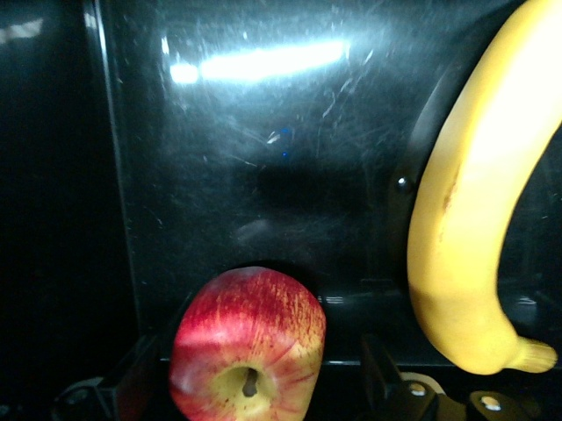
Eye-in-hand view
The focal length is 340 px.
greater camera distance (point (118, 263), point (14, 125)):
point (118, 263)
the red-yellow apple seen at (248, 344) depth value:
13.1 cm
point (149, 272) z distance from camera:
19.4 cm
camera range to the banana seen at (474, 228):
14.1 cm
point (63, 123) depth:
14.3 cm
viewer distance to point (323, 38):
15.7 cm
